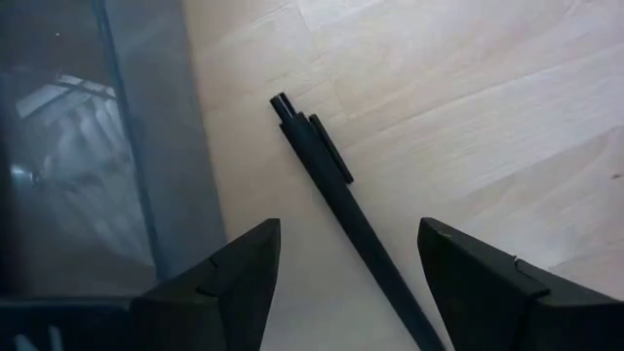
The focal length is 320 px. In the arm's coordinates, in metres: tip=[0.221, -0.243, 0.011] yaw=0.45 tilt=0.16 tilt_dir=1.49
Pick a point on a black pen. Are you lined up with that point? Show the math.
Black pen: at (340, 204)
Where the gripper would land: (334, 210)
Error right in the image ≈ 0.003 m
Error up in the image ≈ 0.003 m
Image right, in the arm's axes = (cos(yaw), sin(yaw)) = (cos(0.45), sin(0.45)) = (0.900, 0.435)
Image up, in the arm's axes = (-sin(yaw), cos(yaw)) = (-0.435, 0.900)
Move = error right * image right + error up * image up = 0.003 * (0.900, 0.435) + 0.003 * (-0.435, 0.900) = (0.001, 0.004) m
New position = tip + move = (0.221, -0.243) + (0.001, 0.004) = (0.222, -0.239) m
Length of the move = sqrt(0.001^2 + 0.004^2) = 0.004 m
Lined up (within 0.02 m)? 0.004 < 0.02, so yes
